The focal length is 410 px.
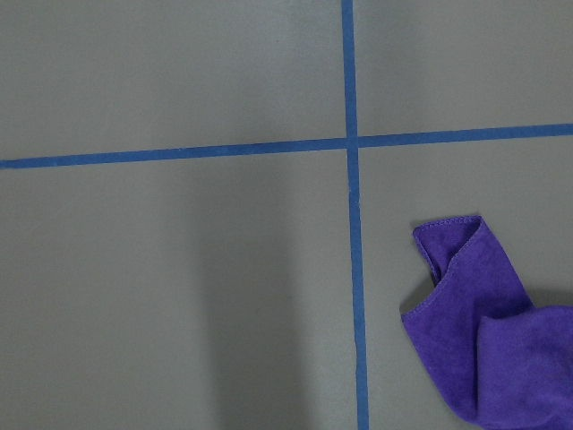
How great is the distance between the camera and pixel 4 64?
411mm

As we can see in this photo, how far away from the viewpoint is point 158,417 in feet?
1.299

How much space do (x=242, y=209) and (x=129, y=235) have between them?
0.113m

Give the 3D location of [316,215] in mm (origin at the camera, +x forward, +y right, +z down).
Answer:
(377, 26, 2)

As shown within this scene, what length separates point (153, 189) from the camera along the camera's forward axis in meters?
0.394

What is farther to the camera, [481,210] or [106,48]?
[106,48]

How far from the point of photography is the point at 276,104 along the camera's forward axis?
1.248 feet

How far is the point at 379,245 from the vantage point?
37.2 cm

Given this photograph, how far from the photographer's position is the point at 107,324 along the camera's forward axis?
1.314ft

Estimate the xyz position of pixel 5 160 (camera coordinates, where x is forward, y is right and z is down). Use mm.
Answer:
(411, -281, -53)

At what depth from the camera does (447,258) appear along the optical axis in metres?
0.362

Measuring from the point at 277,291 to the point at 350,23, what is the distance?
0.251 m

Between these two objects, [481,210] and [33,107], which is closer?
[481,210]

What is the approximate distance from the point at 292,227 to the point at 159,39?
0.218m

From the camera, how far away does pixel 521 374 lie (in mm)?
346

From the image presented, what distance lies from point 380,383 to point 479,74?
28.7 centimetres

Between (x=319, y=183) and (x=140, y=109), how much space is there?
185 millimetres

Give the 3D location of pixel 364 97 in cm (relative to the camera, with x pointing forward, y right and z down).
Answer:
(37.1, 6.9, -10.4)

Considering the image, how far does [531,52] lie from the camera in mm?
355

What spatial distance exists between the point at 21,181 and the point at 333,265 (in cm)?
31.7

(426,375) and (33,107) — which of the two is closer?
(426,375)
